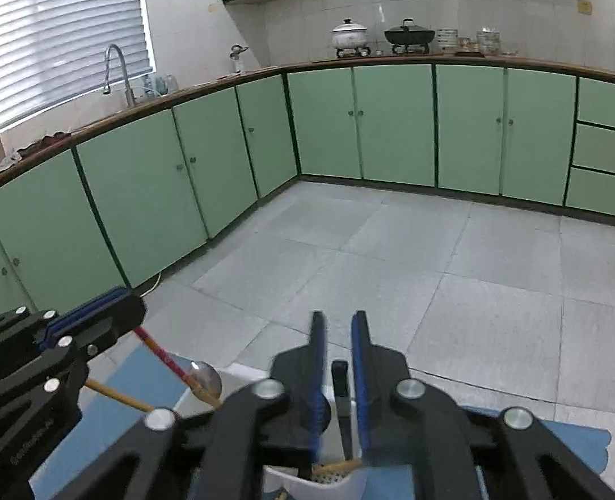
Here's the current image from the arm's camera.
- Which is nearest the camera out of pixel (606, 393) and pixel (582, 64)?
- pixel (606, 393)
- Farther one, pixel (383, 121) or pixel (240, 351)?
- pixel (383, 121)
- Which object has the greater depth, pixel (607, 74) or pixel (303, 33)?
- pixel (303, 33)
- How far does the camera sit from pixel (361, 274)?
- 136 centimetres
